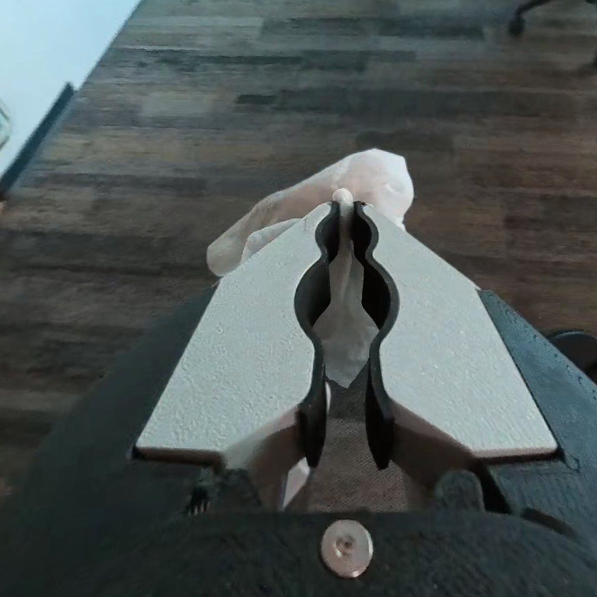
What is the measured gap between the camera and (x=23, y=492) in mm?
67

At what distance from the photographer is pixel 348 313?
0.145 metres

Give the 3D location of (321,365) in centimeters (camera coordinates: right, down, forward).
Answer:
(0.5, 1.1, 7.9)

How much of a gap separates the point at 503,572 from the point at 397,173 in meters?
0.119

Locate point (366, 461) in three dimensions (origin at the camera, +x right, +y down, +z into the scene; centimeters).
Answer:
(17.4, 37.8, 108.0)

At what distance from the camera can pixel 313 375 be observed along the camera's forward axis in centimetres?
7.7

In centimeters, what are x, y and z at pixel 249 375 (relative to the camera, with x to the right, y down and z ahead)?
(-0.7, 1.3, 7.8)

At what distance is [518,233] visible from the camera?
4.160 ft

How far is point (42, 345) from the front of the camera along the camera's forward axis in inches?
53.36

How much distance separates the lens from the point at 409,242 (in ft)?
0.350

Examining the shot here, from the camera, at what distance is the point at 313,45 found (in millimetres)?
1817

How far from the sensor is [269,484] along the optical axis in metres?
0.077

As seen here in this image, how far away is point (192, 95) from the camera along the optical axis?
1771 millimetres
